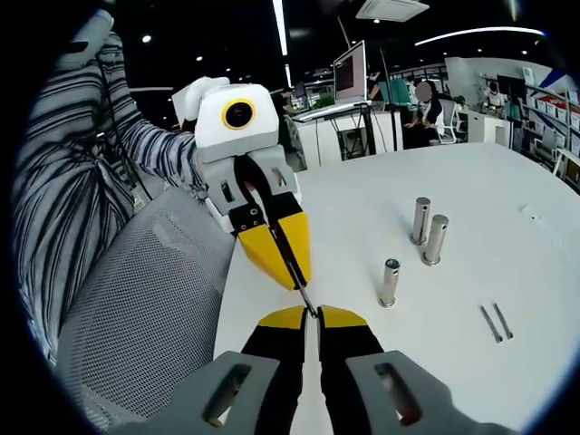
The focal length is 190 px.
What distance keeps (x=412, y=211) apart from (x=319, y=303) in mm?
227

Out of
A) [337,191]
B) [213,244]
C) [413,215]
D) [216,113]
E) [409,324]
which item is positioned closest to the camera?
[216,113]

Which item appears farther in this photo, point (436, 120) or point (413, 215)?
point (436, 120)

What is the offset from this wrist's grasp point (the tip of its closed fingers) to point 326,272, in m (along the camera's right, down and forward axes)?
(0.029, 0.005, 0.118)

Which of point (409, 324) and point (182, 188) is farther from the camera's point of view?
point (182, 188)

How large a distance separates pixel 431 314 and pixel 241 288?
0.244 metres

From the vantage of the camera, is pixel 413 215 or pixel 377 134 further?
pixel 377 134

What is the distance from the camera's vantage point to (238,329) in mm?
195

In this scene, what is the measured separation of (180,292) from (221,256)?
110 millimetres

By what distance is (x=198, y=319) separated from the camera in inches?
8.60

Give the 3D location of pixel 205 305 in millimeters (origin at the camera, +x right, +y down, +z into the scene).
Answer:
(-144, 126, 240)

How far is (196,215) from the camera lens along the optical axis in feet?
1.024

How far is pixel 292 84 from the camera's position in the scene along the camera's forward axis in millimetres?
3771

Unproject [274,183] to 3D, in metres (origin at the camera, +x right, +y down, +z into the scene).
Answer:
(-0.023, -0.031, 0.154)

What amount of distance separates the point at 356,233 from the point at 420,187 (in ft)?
0.684

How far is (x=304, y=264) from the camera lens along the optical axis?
11.9cm

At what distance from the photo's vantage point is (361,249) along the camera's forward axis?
0.261 m

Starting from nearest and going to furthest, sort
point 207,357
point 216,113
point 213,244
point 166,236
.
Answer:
point 216,113
point 207,357
point 166,236
point 213,244

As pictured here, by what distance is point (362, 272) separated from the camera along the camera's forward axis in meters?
0.228

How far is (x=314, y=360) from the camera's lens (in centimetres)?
15.0

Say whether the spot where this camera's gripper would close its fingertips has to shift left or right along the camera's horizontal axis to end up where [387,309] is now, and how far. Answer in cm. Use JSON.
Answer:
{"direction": "right", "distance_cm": 8.8}

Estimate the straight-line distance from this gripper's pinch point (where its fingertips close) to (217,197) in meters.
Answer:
0.107

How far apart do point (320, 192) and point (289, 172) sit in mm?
281

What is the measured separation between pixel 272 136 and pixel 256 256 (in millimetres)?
112

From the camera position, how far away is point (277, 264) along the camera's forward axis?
0.115 meters

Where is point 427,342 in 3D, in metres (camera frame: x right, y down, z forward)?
(0.122, 0.117, 0.128)

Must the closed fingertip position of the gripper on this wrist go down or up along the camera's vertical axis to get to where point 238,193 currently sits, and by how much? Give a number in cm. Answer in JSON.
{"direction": "up", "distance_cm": 8.4}
